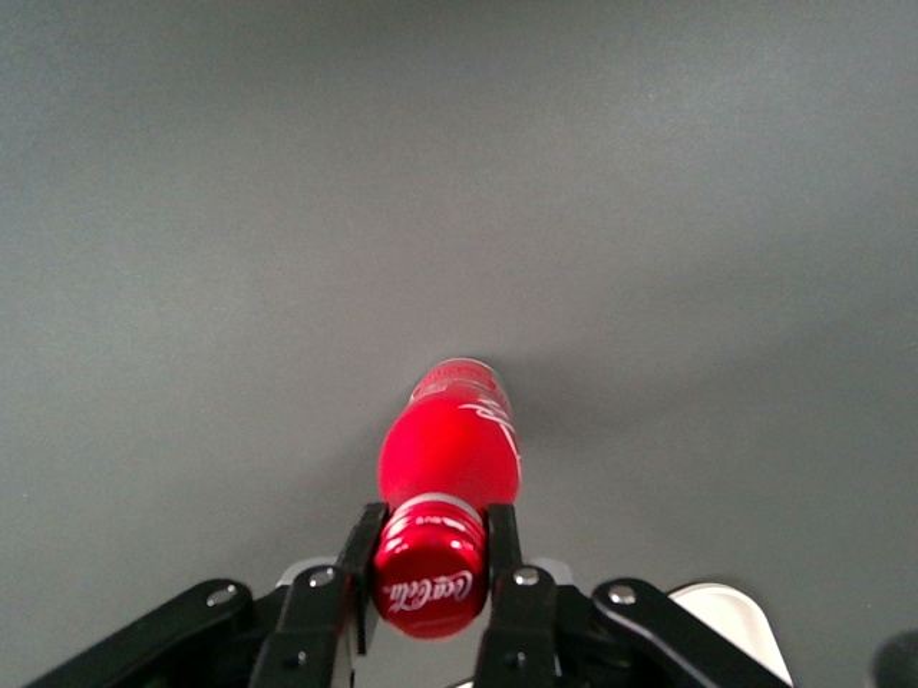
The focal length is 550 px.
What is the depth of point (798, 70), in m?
0.30
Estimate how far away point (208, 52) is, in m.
0.29
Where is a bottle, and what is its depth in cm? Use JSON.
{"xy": [451, 455], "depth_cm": 16.5}
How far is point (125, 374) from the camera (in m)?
0.30
